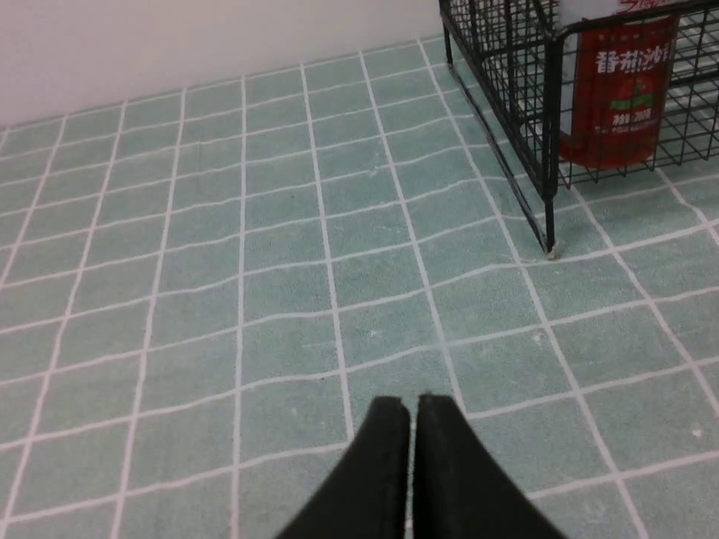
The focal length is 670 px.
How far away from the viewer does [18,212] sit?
1.519 ft

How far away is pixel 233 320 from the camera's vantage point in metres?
0.34

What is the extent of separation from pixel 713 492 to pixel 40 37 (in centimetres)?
53.3

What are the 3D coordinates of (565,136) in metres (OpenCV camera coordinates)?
(0.100, -0.065, 0.325)

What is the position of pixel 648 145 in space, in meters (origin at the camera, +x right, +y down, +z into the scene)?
(0.137, -0.059, 0.315)

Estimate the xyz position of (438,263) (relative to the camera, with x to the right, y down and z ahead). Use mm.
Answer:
(41, -3, 349)

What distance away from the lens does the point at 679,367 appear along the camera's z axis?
27.4 cm

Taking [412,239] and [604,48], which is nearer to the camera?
[604,48]

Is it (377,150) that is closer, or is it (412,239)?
(412,239)

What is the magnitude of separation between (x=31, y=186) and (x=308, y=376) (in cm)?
29.1

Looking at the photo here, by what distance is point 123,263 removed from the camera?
0.40 m

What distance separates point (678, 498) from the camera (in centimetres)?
23.3

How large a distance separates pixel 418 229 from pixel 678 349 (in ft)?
0.49

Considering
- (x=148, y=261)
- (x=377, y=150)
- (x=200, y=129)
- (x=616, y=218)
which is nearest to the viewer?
(x=616, y=218)

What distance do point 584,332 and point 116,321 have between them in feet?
0.77

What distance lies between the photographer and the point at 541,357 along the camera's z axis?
29.1 cm

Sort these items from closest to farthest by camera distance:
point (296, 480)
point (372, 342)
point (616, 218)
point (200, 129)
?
point (296, 480) → point (372, 342) → point (616, 218) → point (200, 129)

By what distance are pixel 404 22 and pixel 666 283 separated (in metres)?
0.33

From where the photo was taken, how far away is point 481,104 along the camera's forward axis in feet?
1.52

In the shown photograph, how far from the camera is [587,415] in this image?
0.868 ft

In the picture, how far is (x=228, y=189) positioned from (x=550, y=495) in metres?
0.28

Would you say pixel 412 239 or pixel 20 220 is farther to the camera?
pixel 20 220

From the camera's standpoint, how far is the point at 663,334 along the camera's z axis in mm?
288
